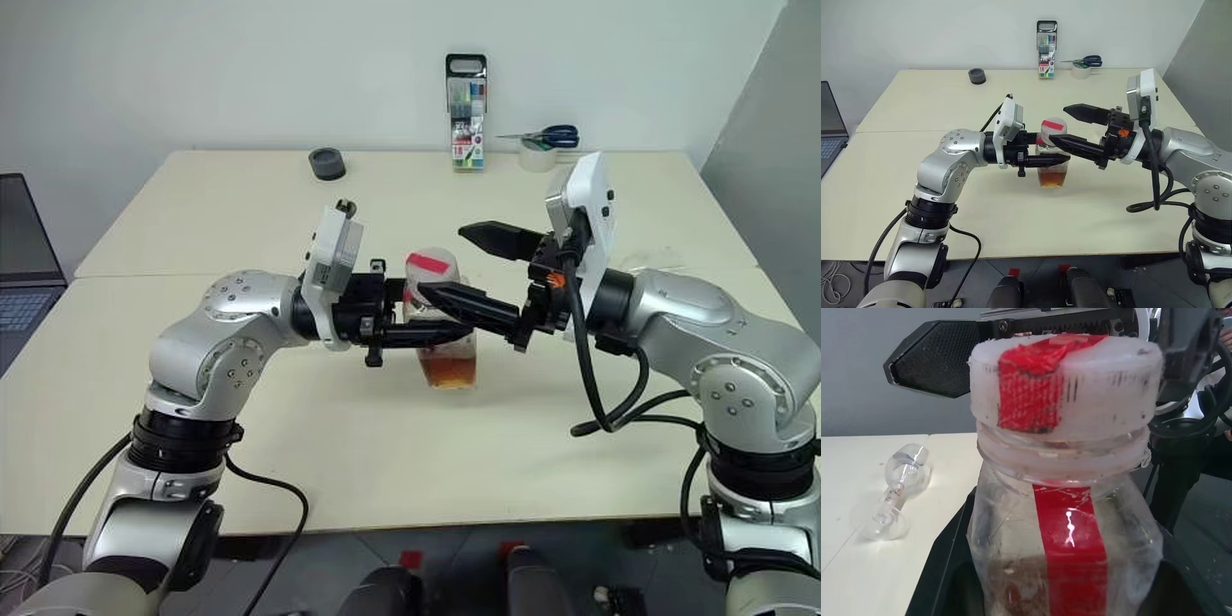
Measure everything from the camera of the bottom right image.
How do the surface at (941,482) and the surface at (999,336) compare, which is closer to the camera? Closer: the surface at (999,336)
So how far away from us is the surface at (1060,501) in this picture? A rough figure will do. Somewhere near 61 millimeters.
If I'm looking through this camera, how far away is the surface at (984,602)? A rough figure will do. Close to 63 millimeters.
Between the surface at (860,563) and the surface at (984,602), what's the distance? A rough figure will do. It comes to 334 millimeters.
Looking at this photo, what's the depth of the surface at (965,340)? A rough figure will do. It's roughly 101 millimeters from the lens.
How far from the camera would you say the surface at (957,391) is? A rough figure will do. That's 109 millimeters.
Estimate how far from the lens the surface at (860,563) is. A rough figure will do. 314 millimeters or so.
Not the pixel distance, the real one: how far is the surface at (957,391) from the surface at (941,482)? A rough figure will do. About 366 millimeters apart.
